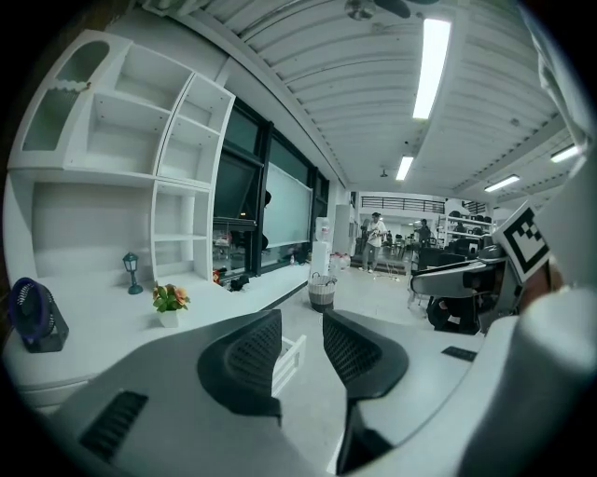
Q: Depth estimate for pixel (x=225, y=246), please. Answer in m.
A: 1.534
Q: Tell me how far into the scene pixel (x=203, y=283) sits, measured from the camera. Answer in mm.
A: 651
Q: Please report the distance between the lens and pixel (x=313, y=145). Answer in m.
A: 2.260
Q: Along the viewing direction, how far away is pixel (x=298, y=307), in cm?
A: 184.4
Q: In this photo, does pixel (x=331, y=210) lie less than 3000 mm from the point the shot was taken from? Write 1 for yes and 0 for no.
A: 0
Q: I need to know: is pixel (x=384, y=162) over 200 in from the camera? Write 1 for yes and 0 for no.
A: 0
